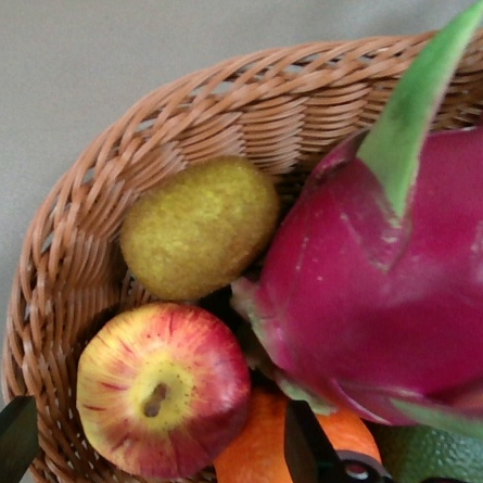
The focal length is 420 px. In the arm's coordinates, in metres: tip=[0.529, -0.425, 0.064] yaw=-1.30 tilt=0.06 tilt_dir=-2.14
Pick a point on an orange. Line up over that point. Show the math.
Orange: pixel (256, 478)
Spot straight below the gripper: (161, 424)
Error right in the image ≈ 0.038 m
Error up in the image ≈ -0.022 m
Image right, in the arm's axes = (cos(yaw), sin(yaw)) = (cos(-1.30), sin(-1.30)) = (0.267, -0.964)
Image up, in the arm's axes = (-sin(yaw), cos(yaw)) = (0.964, 0.267)
Move = error right * image right + error up * image up = 0.038 * (0.267, -0.964) + (-0.022) * (0.964, 0.267) = (-0.011, -0.043) m
Target = tip + move = (0.529, -0.425) + (-0.011, -0.043) = (0.518, -0.468) m
Length of the move = sqrt((-0.011)^2 + (-0.043)^2) = 0.044 m
Lined up already (within 0.02 m)? 0.044 >= 0.02, so no
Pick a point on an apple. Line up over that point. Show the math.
Apple: pixel (160, 389)
Spot straight below the gripper: (161, 424)
Error right in the image ≈ 0.000 m
Error up in the image ≈ 0.016 m
Image right, in the arm's axes = (cos(yaw), sin(yaw)) = (cos(-1.30), sin(-1.30)) = (0.267, -0.964)
Image up, in the arm's axes = (-sin(yaw), cos(yaw)) = (0.964, 0.267)
Move = error right * image right + error up * image up = 0.000 * (0.267, -0.964) + 0.016 * (0.964, 0.267) = (0.015, 0.004) m
Target = tip + move = (0.529, -0.425) + (0.015, 0.004) = (0.544, -0.421) m
Length of the move = sqrt(0.015^2 + 0.004^2) = 0.016 m
Lined up already (within 0.02 m)? 0.016 < 0.02, so yes
